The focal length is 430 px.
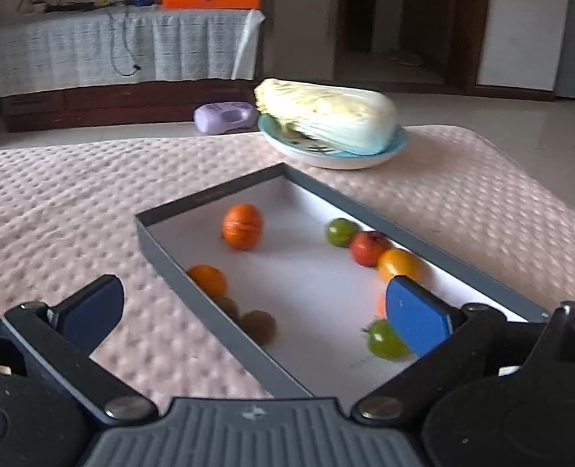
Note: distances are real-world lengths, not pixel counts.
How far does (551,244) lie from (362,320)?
0.854ft

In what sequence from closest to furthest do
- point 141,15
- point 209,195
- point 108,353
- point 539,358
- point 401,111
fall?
point 539,358 → point 108,353 → point 209,195 → point 141,15 → point 401,111

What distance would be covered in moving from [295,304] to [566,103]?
351.8 centimetres

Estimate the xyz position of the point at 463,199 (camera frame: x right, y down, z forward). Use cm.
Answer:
(21.5, -3.6, 49.1)

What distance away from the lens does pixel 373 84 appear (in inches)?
99.56

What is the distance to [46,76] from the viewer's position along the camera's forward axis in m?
1.549

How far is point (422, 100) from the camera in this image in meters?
2.463

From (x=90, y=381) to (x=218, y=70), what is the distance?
1.823m

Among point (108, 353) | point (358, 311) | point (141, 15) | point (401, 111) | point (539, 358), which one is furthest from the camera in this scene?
point (401, 111)

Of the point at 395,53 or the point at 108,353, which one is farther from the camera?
the point at 395,53

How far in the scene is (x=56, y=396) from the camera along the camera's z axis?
60 mm

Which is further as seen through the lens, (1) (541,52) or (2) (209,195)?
(1) (541,52)

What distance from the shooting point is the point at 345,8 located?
205.4cm

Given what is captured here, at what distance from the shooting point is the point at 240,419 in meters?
0.056

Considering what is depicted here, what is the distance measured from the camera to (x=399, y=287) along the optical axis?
136 millimetres

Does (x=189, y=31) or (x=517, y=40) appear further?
(x=517, y=40)

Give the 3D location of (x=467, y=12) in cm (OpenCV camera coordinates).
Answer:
(119.9, -137.9, 232.7)

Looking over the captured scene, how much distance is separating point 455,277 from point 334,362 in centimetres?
12.4

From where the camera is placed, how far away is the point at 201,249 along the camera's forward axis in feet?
1.258

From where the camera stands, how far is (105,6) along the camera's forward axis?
1.656 m

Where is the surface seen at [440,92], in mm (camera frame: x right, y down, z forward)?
(1032, -907, 2611)

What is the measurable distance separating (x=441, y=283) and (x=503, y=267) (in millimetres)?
97

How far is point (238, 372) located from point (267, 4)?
2066 mm
